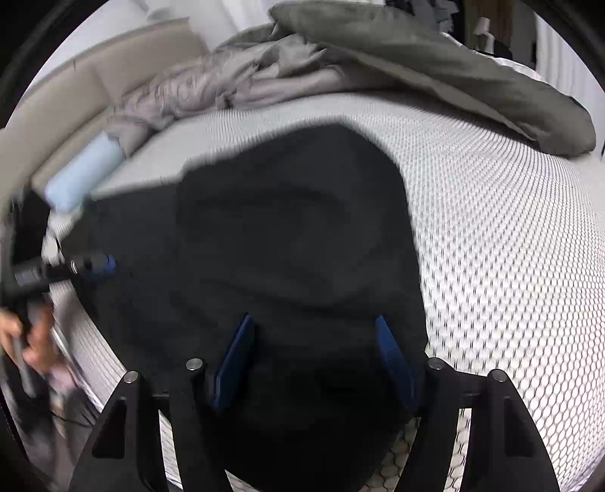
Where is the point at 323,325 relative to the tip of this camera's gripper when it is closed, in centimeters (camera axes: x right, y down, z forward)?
(0.7, 0.4, 0.5)

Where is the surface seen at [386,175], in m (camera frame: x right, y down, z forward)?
(0.078, -0.084, 0.217)

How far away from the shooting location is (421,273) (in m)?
0.158

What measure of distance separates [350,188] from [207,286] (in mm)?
148

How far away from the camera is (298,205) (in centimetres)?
20.3

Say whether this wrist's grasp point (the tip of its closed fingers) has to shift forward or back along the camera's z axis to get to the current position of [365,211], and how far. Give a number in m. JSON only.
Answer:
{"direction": "forward", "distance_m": 0.055}

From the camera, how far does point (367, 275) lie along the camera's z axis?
152 mm

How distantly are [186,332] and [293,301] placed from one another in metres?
0.085

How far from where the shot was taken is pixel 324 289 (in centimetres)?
14.9

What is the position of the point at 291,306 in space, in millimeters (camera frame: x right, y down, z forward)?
(-12, 31, 146)

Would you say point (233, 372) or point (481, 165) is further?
point (481, 165)

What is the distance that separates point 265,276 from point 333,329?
6.2 cm

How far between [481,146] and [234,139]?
16.78 inches

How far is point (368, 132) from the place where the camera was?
0.985 feet

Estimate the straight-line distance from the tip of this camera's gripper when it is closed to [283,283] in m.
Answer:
0.038

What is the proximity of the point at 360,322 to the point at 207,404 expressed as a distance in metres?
0.098

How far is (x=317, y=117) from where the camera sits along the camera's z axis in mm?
368

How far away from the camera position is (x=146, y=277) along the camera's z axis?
0.631 ft

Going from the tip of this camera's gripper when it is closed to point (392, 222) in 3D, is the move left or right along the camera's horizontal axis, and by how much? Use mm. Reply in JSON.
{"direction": "right", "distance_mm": 67}

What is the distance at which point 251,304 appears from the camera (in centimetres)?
15.2

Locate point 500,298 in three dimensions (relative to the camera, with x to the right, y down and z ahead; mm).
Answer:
(145, 31, 130)

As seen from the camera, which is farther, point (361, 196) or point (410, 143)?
point (410, 143)

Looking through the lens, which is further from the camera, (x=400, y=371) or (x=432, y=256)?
(x=432, y=256)

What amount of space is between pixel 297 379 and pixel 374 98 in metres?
0.529

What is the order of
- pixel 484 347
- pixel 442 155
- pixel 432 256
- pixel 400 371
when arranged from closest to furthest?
pixel 400 371, pixel 484 347, pixel 432 256, pixel 442 155

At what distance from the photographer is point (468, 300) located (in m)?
0.137

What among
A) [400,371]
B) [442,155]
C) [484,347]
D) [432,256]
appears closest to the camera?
[400,371]
